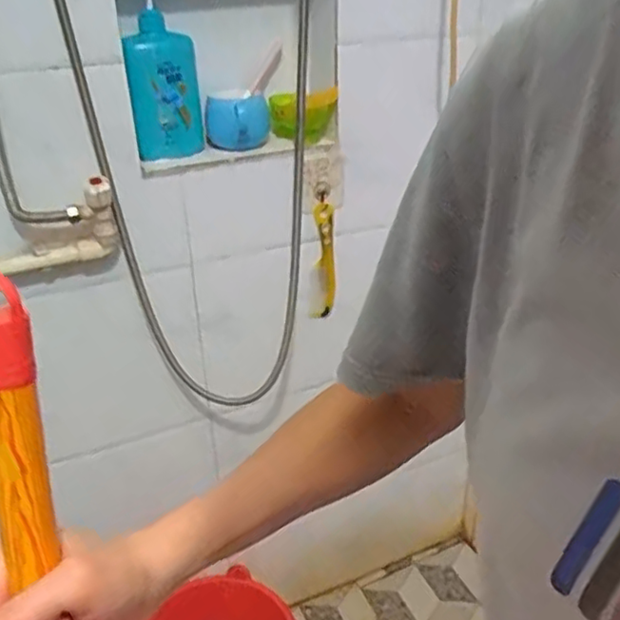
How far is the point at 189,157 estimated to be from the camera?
0.928 m

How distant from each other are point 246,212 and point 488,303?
766 millimetres

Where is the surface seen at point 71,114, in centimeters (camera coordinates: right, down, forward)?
(-38.1, -31.2, 101.4)

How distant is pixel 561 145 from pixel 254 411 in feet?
3.185

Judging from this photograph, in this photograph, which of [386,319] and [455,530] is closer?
[386,319]

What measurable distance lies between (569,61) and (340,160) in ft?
2.572

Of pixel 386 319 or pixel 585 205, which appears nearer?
pixel 585 205

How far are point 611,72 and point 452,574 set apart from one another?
1.485 metres

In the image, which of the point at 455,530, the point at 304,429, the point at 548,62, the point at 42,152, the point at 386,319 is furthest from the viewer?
the point at 455,530

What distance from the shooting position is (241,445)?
1.149 meters

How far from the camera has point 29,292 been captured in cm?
86.8

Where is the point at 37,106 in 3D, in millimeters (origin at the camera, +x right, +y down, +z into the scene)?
(-381, -285, 887)

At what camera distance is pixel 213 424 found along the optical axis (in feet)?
3.656

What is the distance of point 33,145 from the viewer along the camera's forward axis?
0.946 metres

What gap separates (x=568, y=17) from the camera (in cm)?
23.3

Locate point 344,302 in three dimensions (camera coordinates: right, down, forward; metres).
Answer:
(0.060, -0.012, 1.102)

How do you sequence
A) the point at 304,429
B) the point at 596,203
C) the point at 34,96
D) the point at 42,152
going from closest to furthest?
the point at 596,203
the point at 304,429
the point at 34,96
the point at 42,152

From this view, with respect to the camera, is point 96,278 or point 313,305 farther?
point 313,305

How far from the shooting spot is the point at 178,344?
102.4 cm

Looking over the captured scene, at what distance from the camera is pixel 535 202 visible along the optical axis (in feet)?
0.794

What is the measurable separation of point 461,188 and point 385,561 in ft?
4.658

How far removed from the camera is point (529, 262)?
0.240 meters

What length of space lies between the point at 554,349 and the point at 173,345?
85.4 centimetres
